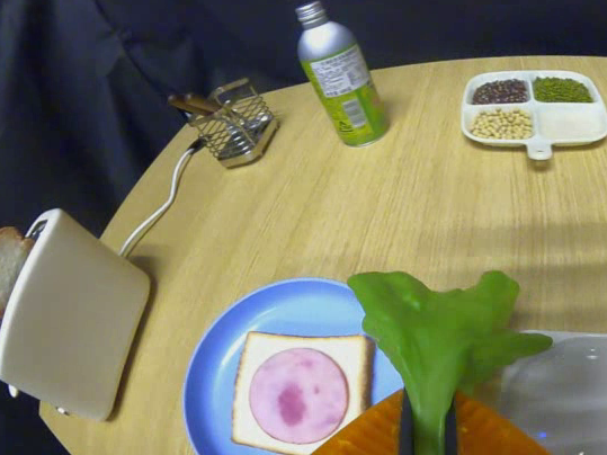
> Check which of the blue plate at (229, 365) and the wooden table at (398, 196) is farther from the camera.
The wooden table.
> Check which of the small bottle at (341, 78) and the surface at (288, 90) is farther from the camera.
The surface at (288, 90).
> Check which of the surface at (560, 228) and the surface at (469, 83) is farther from the camera.
The surface at (469, 83).
> Check which of the surface at (516, 214) and the surface at (199, 37) is farther from the camera.
The surface at (199, 37).
